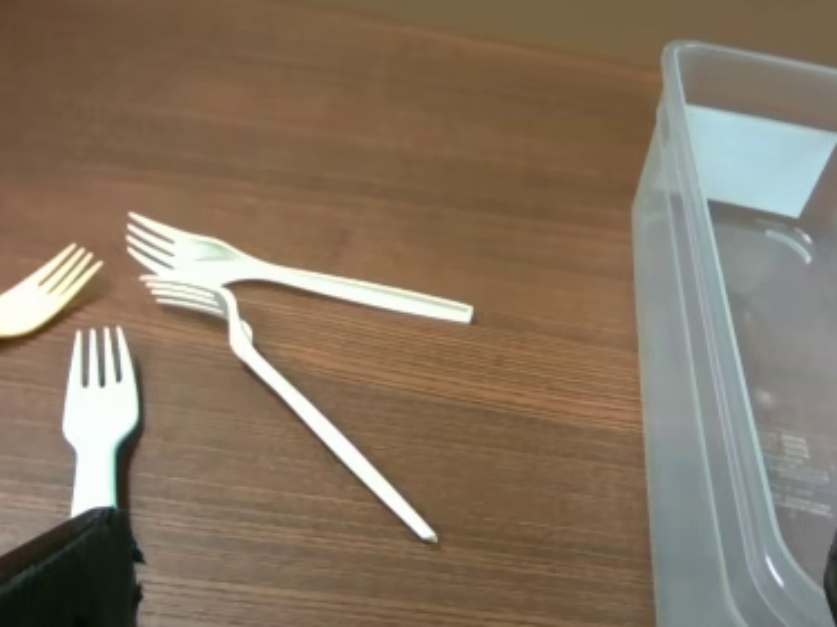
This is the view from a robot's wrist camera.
**Where does the cream fork at pixel column 30, row 304 sit laterally compared with the fingertips?**
193 mm left.

**How far in front of the end effector tip, along its axis, is the white fork at pixel column 168, row 251?**
Around 248 mm.

**In the approach direction, what's the distance between the fingertips and the white plastic utensil at pixel column 188, row 295?**
Around 220 mm.

